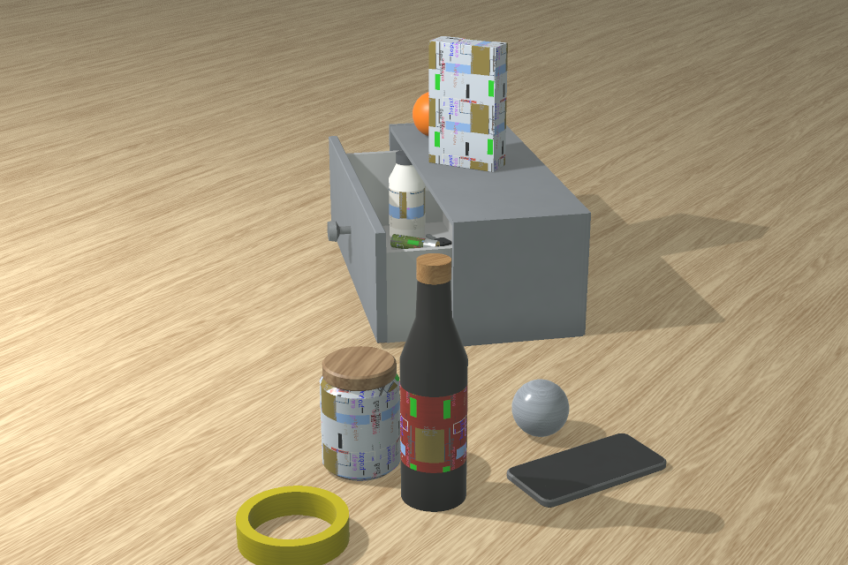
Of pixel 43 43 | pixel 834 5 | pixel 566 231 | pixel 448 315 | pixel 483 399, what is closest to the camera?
pixel 448 315

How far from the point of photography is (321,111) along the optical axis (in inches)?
97.81

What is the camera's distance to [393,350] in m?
1.499

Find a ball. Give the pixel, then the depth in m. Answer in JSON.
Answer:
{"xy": [540, 408], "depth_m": 1.279}

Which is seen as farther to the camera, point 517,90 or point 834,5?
point 834,5

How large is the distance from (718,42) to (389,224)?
151.6 centimetres

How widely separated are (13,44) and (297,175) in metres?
1.255

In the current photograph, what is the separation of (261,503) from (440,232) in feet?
2.449

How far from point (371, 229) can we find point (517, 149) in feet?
1.052

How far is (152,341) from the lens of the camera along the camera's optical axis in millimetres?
1524

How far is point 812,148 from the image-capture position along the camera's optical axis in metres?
2.250

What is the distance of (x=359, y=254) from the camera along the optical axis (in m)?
1.592

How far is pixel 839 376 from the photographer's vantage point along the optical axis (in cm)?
143.6

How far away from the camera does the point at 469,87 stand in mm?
1598

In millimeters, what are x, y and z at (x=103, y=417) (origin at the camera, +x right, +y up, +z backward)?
(-328, -138, -1351)

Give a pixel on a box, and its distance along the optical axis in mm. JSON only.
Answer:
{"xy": [467, 102], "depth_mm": 1606}

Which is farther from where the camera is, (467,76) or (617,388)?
(467,76)

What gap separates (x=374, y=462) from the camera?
122.2cm

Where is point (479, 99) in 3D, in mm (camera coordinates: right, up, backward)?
(67, 222, -1597)
